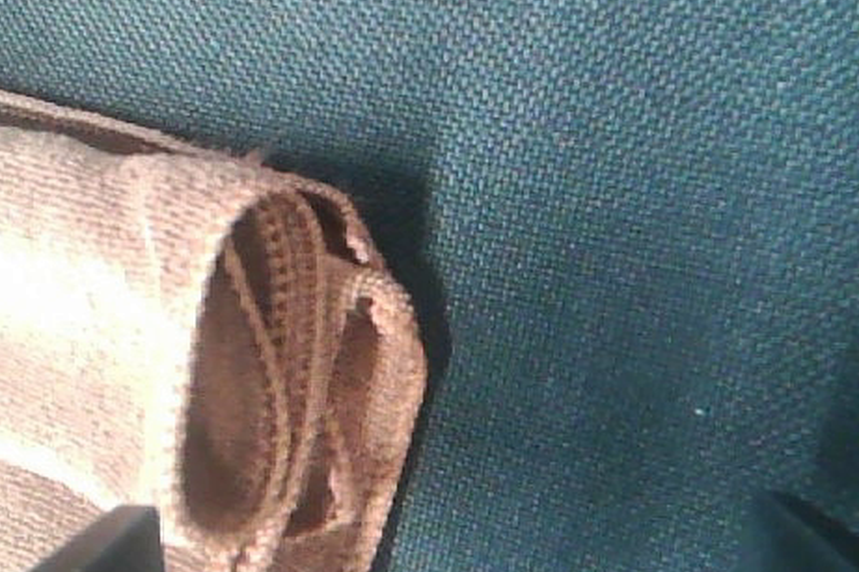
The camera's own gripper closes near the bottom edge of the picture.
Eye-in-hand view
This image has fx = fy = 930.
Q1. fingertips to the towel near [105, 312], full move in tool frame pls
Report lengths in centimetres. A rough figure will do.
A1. left 5 cm, up 3 cm, forward 2 cm

